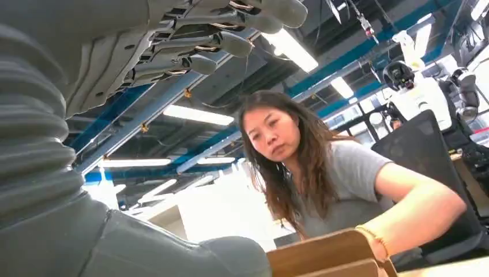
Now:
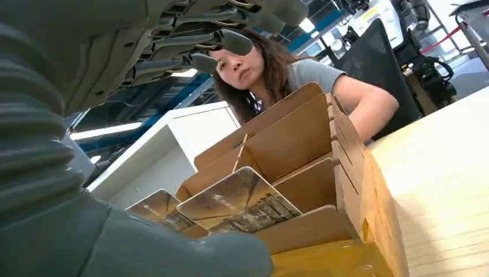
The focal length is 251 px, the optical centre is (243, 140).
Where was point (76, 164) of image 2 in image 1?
hidden
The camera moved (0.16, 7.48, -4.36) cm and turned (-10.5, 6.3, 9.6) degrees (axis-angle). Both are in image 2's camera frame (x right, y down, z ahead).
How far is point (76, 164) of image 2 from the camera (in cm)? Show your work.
In image 1: hidden, so can't triangulate
Estimated depth ≈ 55.3 cm
